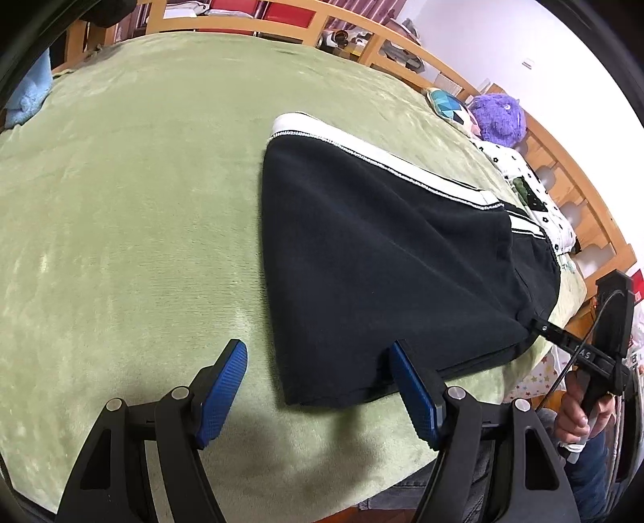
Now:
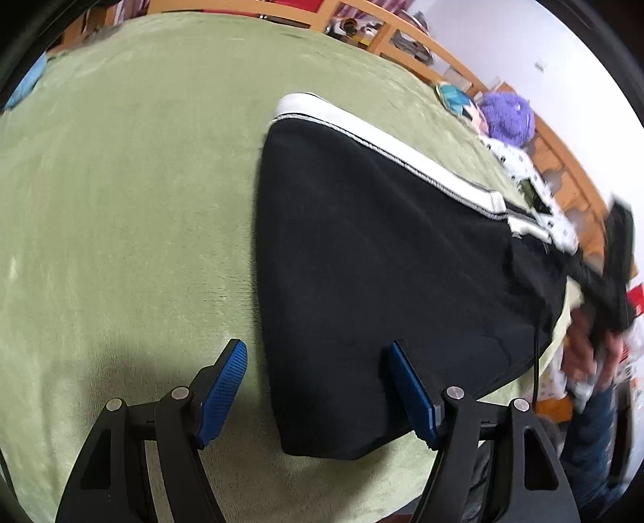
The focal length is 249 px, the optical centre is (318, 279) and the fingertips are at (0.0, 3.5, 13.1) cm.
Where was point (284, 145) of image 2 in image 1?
[282, 158]
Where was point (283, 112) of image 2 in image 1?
[279, 129]
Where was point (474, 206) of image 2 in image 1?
[467, 202]
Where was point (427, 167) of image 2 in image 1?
[415, 172]
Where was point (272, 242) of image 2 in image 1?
[274, 238]
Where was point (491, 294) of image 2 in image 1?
[486, 281]
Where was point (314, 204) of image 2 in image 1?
[312, 208]
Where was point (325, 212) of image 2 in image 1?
[324, 214]
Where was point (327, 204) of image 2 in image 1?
[325, 208]
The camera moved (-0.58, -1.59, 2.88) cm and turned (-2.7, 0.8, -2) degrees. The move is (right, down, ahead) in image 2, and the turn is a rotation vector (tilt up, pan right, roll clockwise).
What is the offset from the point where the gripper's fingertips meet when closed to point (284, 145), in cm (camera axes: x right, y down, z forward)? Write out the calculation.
Same point in image 1: (282, 158)
Lens distortion: too large to triangulate
Depth ≈ 15.6 cm
Right of the camera ≈ -2.4 cm
Down from the camera ≈ -9.5 cm
Offset = (right, down, depth) − fingertips = (-2.4, -9.5, 15.6) − (0.0, 3.5, 13.1) = (-2.4, -13.0, 2.5) cm
Between the fingers? no
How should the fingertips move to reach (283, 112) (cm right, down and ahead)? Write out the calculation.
Same point in image 1: (279, 129)
Lens distortion: too large to triangulate
Depth ≈ 16.1 cm
Right of the camera ≈ -2.7 cm
Down from the camera ≈ -13.1 cm
Offset = (right, down, depth) − fingertips = (-2.7, -13.1, 16.1) − (0.0, 3.5, 13.1) = (-2.7, -16.6, 3.0) cm
Between the fingers? no
